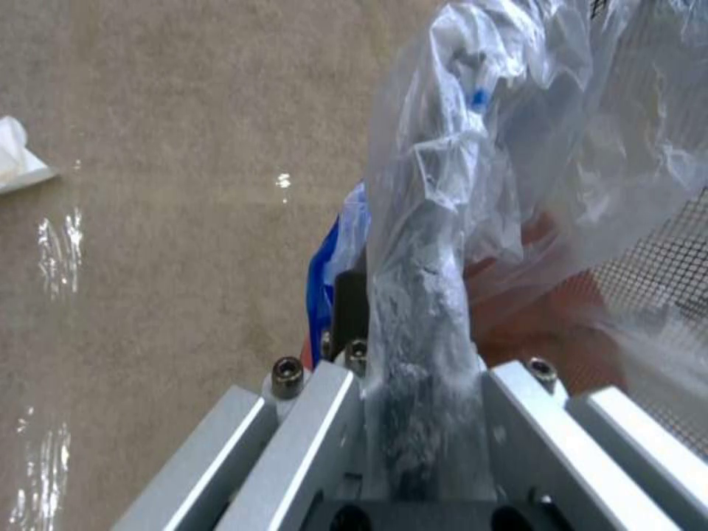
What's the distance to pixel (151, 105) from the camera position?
20.9 inches
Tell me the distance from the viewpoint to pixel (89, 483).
13.9 inches
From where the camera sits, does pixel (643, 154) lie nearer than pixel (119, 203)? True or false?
True
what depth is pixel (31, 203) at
16.8 inches
